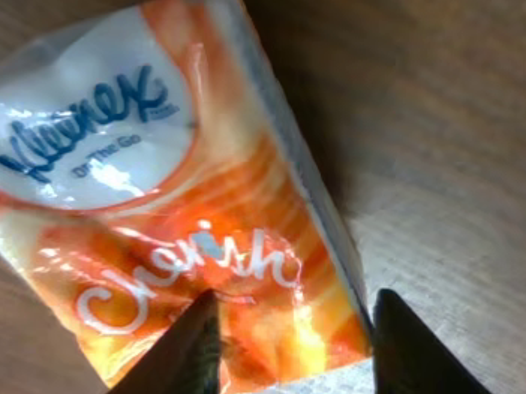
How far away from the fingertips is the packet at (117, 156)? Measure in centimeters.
4.6 centimeters.

